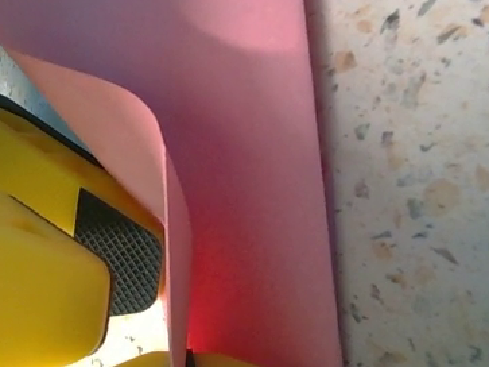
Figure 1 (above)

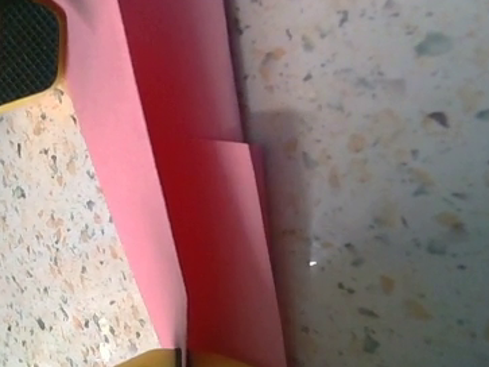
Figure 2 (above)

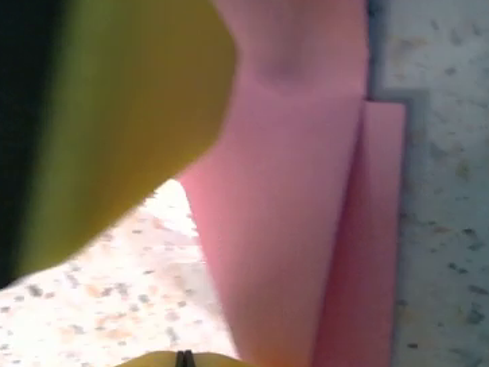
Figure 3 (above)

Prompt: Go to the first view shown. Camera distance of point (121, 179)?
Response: Around 4.4 inches.

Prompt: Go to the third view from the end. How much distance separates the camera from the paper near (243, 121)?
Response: Somewhere near 3.6 inches.

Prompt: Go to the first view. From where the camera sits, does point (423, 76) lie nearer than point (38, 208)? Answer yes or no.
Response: yes

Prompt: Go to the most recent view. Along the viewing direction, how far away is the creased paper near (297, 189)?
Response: I'd say 3.6 inches.

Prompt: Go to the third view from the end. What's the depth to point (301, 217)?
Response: Maybe 3.4 inches.

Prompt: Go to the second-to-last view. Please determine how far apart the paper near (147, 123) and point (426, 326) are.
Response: Somewhere around 1.9 inches.

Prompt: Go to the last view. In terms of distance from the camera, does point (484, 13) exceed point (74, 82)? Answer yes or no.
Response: yes

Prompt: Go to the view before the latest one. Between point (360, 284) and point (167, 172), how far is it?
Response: I'd say 1.3 inches.

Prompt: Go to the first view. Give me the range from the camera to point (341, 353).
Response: The camera is 3.2 inches from point (341, 353).

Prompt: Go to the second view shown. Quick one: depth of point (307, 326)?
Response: Estimated at 3.1 inches.

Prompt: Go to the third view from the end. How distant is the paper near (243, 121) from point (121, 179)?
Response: Approximately 1.3 inches.

